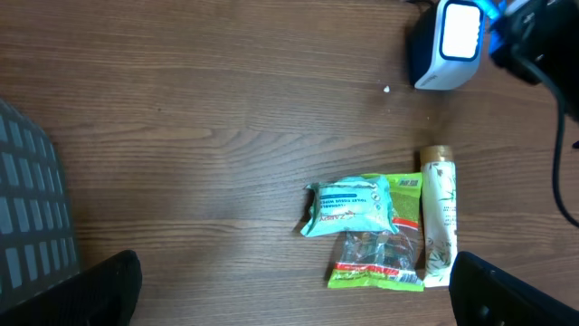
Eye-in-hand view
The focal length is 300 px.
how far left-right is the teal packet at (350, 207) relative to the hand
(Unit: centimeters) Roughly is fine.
8 centimeters right
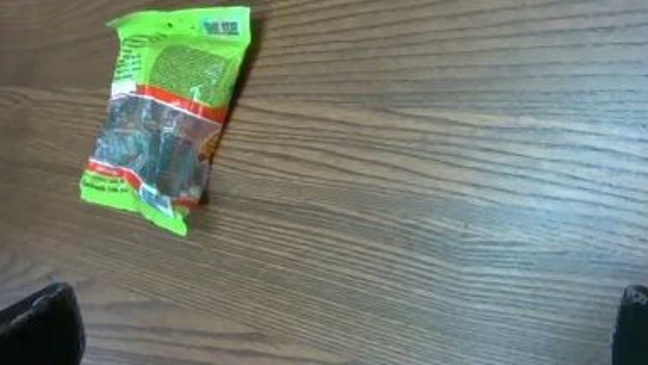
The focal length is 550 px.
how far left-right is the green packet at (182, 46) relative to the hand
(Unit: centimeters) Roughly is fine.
13 centimeters left
